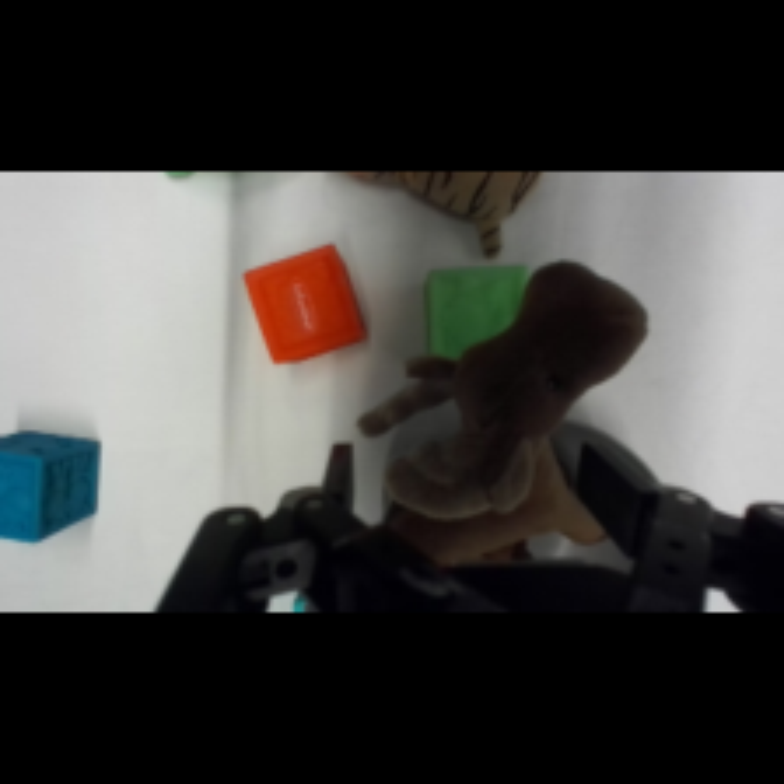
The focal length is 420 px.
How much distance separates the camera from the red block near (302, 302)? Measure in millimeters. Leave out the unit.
241
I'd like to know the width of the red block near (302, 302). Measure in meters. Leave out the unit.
0.056
